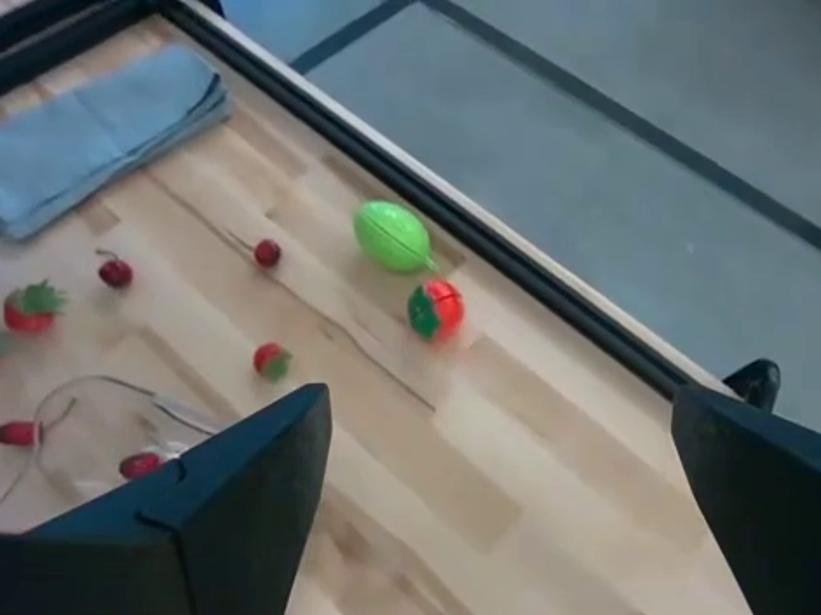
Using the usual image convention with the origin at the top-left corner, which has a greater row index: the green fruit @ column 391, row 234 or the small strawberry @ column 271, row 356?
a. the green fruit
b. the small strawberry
b
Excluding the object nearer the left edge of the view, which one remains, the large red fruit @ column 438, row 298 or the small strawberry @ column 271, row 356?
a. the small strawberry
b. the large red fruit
b
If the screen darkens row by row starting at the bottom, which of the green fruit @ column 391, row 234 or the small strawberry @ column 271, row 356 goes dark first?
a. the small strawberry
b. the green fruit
a
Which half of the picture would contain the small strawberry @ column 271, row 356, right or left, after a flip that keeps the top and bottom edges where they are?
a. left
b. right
b
